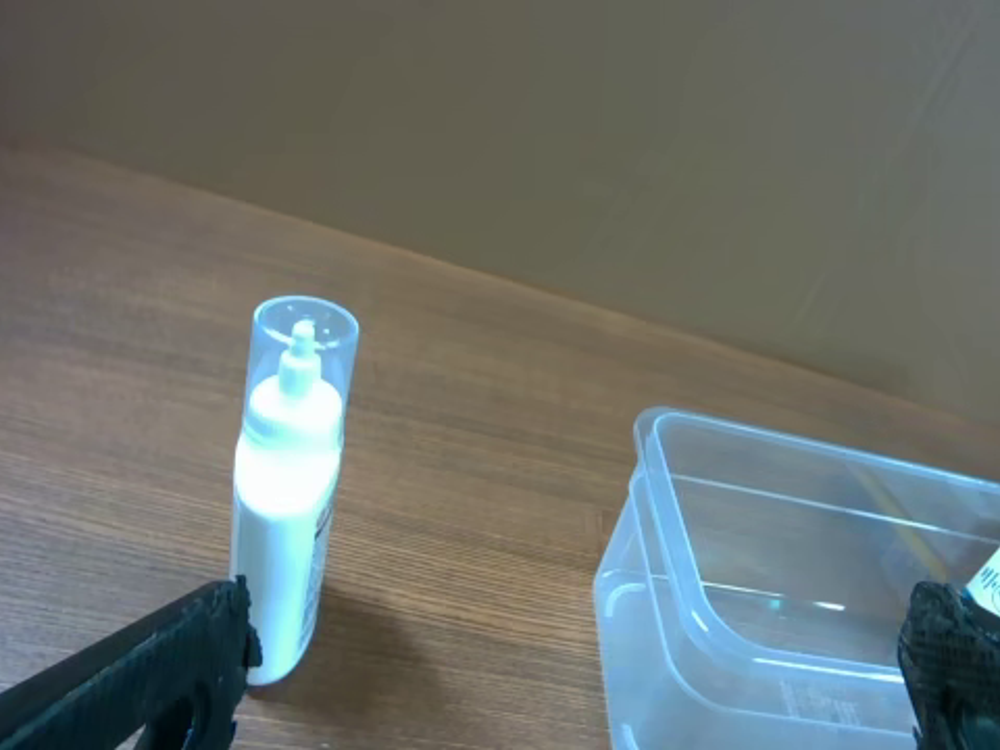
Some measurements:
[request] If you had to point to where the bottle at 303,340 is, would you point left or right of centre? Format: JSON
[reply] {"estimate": "left"}
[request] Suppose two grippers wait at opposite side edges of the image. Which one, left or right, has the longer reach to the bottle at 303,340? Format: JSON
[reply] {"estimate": "right"}
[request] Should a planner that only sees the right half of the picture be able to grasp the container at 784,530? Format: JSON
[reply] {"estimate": "yes"}
